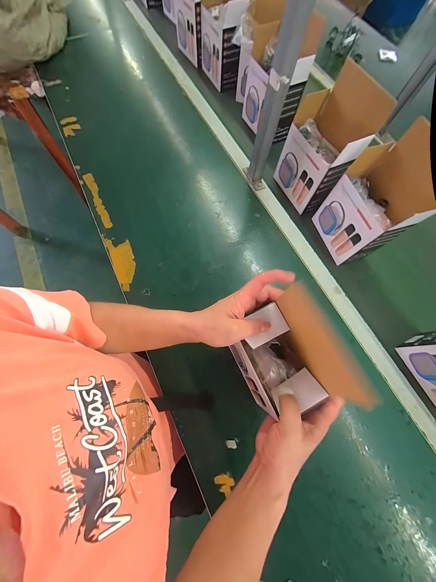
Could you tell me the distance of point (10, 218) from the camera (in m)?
1.217

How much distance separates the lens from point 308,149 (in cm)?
48.4

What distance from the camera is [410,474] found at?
37.8 centimetres

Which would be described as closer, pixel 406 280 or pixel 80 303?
pixel 80 303

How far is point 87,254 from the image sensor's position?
1.373 metres

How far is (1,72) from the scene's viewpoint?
2.273ft

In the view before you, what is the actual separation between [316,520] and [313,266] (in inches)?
18.33

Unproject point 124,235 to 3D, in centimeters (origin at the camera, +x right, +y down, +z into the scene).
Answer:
(-22.5, -13.4, 50.8)

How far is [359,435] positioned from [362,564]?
7.01 inches

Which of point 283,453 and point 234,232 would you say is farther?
point 234,232

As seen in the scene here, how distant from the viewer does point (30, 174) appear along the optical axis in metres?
1.422

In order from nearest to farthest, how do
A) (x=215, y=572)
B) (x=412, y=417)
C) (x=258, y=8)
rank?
(x=215, y=572) < (x=412, y=417) < (x=258, y=8)

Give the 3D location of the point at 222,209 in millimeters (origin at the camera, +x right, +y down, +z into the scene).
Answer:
(11, -209, 544)

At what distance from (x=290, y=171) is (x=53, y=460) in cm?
64.3

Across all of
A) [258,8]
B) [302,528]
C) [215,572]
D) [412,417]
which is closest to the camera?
[215,572]

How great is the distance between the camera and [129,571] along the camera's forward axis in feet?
0.621

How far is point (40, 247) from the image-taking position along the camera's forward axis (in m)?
1.315

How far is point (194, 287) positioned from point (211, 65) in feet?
2.503

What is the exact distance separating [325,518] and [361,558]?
70 millimetres

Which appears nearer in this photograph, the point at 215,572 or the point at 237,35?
the point at 215,572

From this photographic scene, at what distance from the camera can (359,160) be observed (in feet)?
1.318

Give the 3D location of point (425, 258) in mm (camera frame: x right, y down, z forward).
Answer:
(561, -88, 568)

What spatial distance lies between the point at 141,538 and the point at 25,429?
16.1 centimetres
